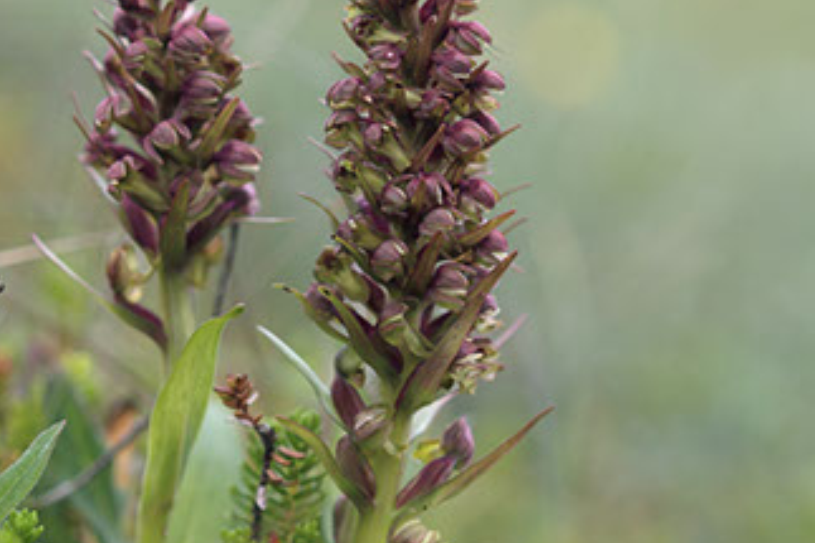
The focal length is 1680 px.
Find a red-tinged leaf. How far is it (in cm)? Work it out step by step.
Pixel: (480, 465)
Edge pixels: (420, 511), (553, 407)
Span in pixels = √((553 - 420)² + (511 - 407)²) = 169 px
True span ≈ 2.0 cm
Depth = focal length · true span / span in pixels = 1680 · 2.0 / 169 = 19.9 cm
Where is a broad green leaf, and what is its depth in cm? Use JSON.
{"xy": [170, 463], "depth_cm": 21.0}
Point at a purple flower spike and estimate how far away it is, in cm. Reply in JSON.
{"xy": [412, 167], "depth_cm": 19.0}
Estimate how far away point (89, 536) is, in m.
0.239
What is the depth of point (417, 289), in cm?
19.3
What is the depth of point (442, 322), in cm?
19.7
